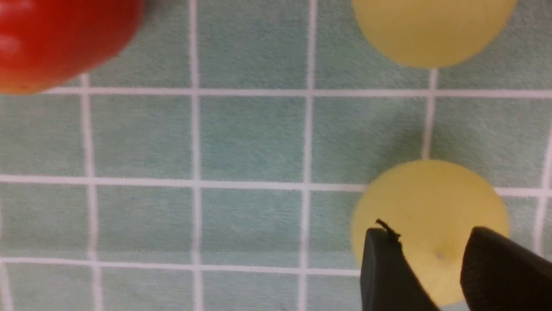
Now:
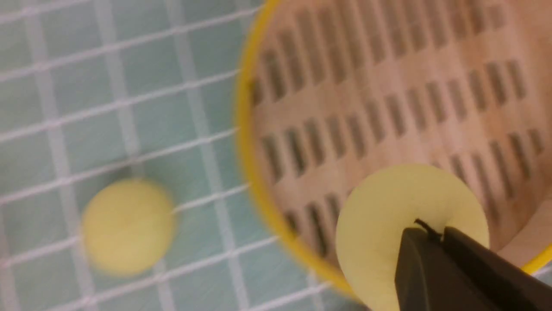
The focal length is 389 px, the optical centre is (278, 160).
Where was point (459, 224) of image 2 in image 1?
moved
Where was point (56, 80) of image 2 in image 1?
out of view
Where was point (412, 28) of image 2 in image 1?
out of view
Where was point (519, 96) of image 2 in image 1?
out of view
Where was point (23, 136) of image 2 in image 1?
out of view
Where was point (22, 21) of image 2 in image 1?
out of view
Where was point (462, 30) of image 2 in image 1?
out of view
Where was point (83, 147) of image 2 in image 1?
out of view
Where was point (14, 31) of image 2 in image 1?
out of view
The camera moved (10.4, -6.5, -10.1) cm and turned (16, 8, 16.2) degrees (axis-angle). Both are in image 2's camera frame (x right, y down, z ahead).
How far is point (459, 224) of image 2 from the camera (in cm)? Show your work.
In image 1: it moved, so can't triangulate
Estimated depth ≈ 11.4 cm
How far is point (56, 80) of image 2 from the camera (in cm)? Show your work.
In image 1: out of view, so can't triangulate
Estimated depth ≈ 27.2 cm
